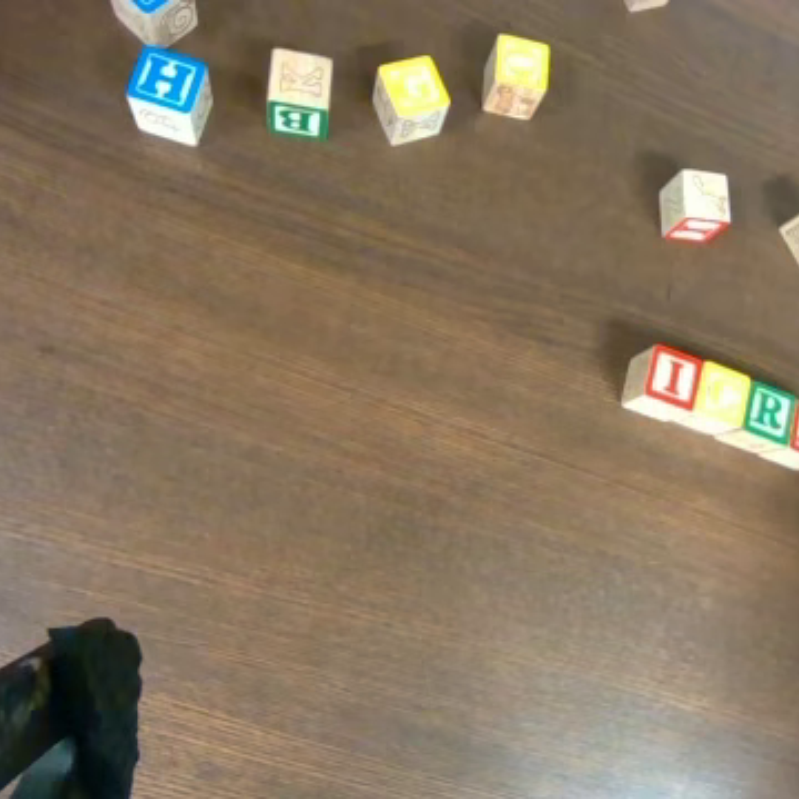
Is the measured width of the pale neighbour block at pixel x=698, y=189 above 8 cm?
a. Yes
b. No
b. No
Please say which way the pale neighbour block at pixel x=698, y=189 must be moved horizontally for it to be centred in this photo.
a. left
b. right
a. left
